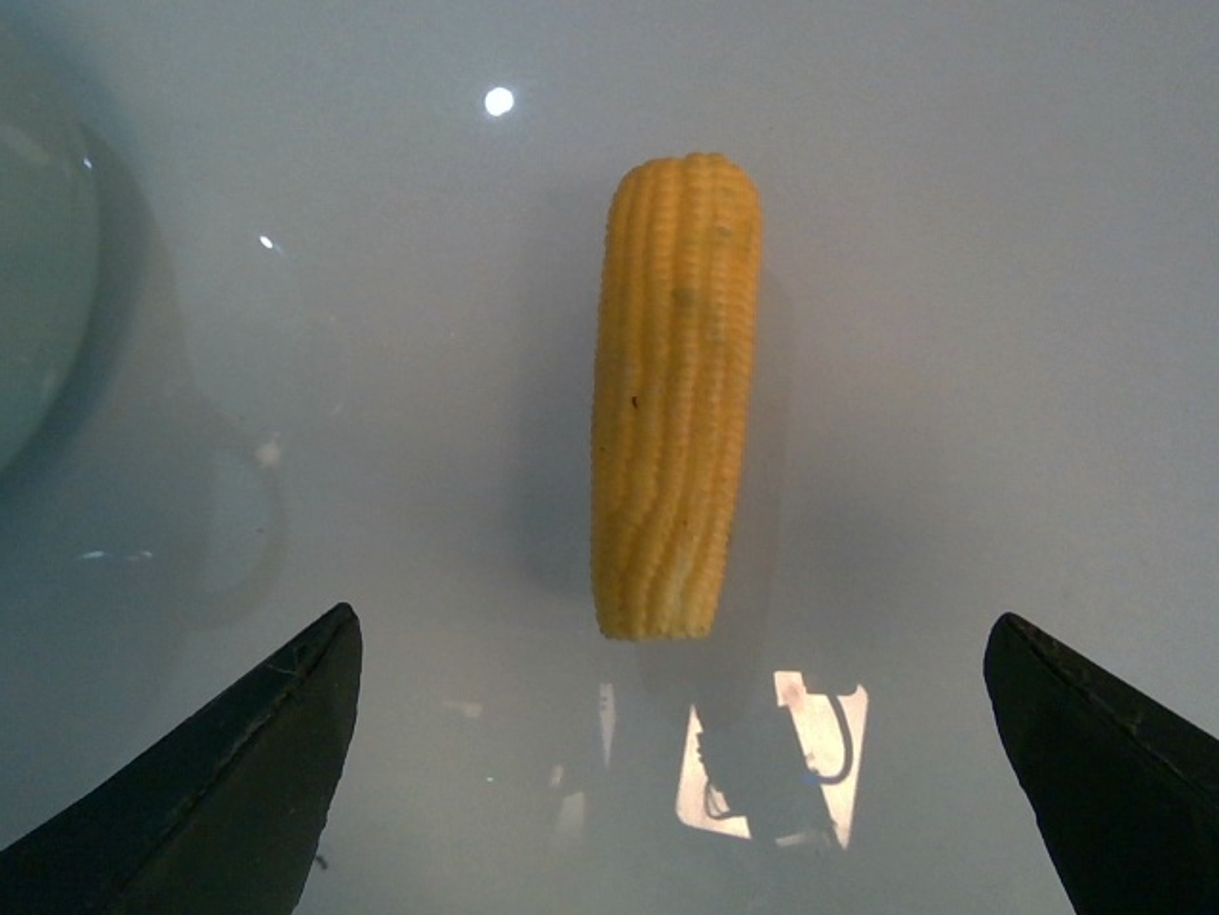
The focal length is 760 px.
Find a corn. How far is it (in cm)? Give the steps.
Position in the image: (682, 237)
Opposite edges: (652, 636), (689, 156)
Size in the image = √((689 − 652)² + (636 − 156)²) = 481 px
Real size ≈ 13.8 cm
Distance = focal length × real size / size in the image = 760 × 13.8 / 481 = 21.8 cm
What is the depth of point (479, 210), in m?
0.301
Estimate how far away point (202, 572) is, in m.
0.295
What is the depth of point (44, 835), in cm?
6.2
